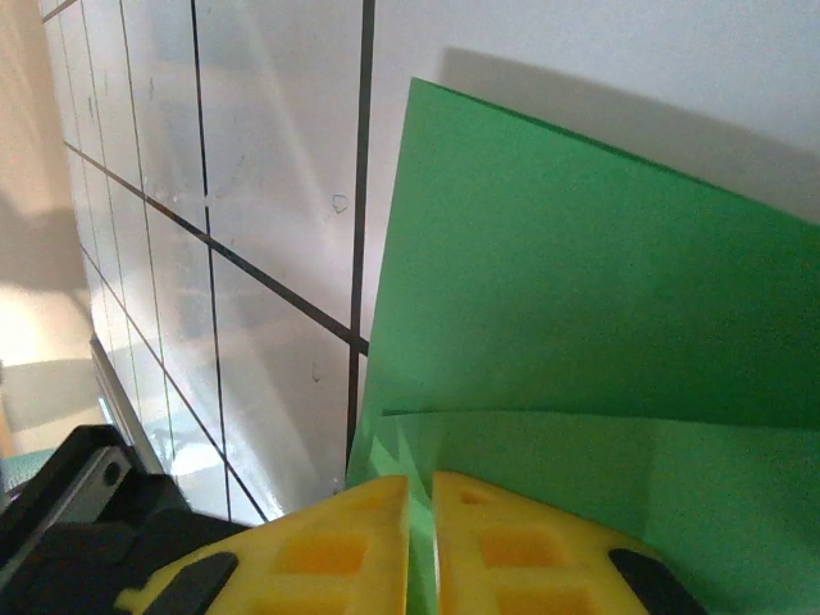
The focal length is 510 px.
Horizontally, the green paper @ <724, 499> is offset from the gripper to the right.
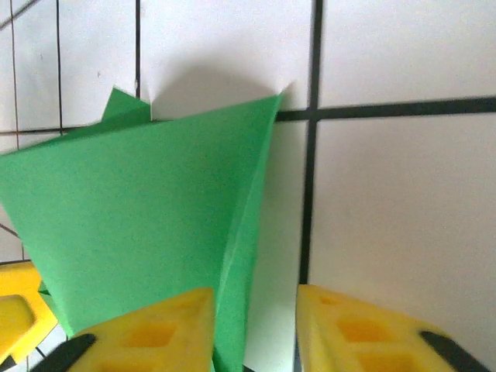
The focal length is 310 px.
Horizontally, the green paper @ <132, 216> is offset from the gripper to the left.
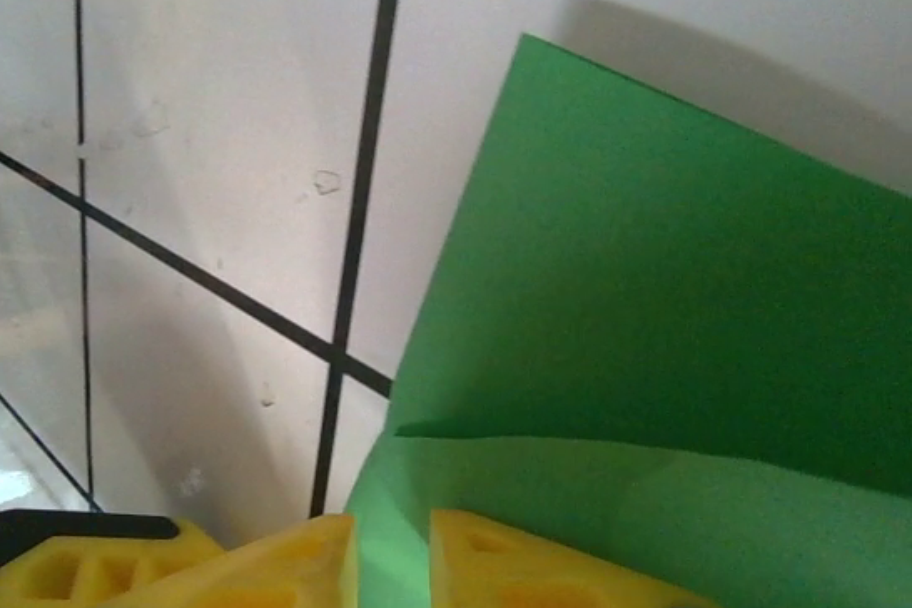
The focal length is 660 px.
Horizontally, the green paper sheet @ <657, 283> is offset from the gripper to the right.
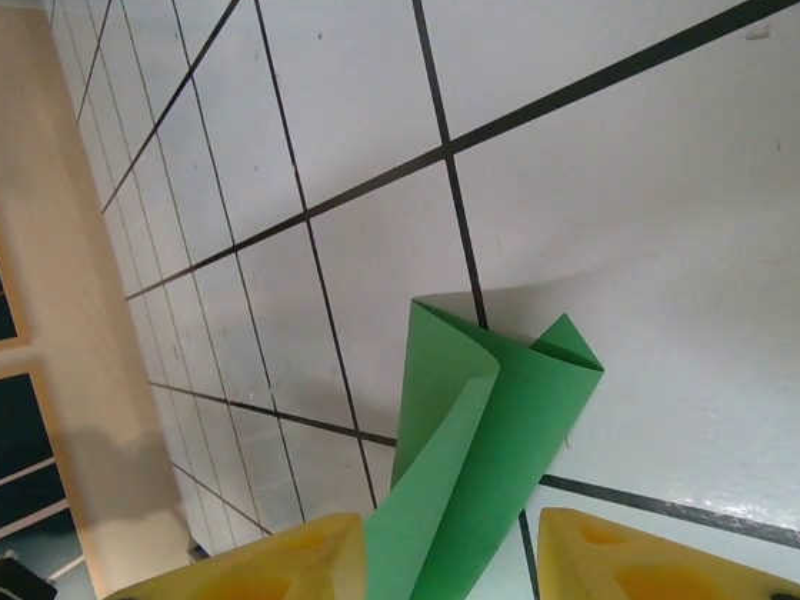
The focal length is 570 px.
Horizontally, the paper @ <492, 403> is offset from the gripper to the right.
